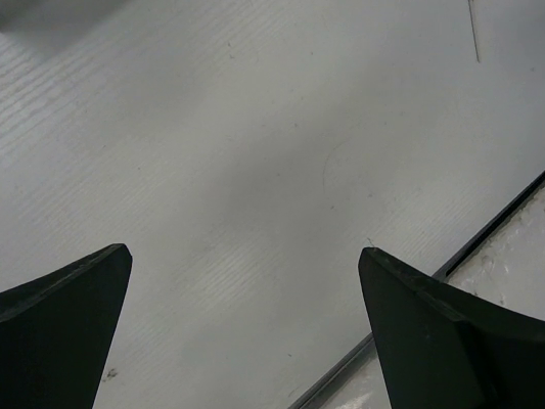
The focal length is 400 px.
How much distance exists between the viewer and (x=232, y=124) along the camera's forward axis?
28.8 centimetres

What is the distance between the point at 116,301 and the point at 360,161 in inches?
9.41

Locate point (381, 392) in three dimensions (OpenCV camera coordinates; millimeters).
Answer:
(105, 180, 382)

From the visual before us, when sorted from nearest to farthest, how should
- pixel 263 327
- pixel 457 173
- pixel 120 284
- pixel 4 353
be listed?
pixel 4 353, pixel 120 284, pixel 263 327, pixel 457 173

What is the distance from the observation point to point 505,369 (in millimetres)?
64

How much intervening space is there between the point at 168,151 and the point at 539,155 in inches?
13.65

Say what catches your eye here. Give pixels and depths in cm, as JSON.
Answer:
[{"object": "thin stick", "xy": [470, 7], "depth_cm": 33.0}]

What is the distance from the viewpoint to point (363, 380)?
1.221ft

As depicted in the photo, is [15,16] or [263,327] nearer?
[15,16]

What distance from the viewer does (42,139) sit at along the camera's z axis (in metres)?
0.25

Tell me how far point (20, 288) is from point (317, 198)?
24.6 centimetres

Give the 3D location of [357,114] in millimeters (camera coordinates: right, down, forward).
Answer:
(67, -71, 318)

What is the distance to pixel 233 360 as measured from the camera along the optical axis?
32.6 cm

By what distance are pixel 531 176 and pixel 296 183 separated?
24.4cm

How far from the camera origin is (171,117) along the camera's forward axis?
0.897ft

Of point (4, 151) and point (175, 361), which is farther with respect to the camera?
point (175, 361)

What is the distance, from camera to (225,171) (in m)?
0.29

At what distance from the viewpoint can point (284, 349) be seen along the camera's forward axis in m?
0.34
